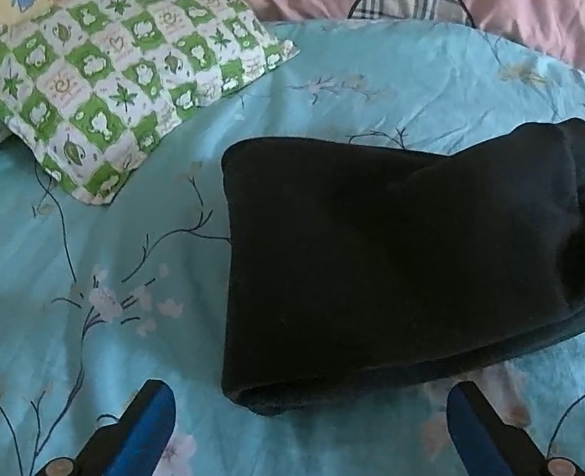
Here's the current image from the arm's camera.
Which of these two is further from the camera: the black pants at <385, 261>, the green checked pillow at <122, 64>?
The green checked pillow.
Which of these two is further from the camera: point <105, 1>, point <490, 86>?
Point <490, 86>.
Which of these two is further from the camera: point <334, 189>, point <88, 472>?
Point <334, 189>.
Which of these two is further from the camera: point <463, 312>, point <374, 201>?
Point <374, 201>.
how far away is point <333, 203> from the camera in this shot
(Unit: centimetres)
19.3 centimetres.
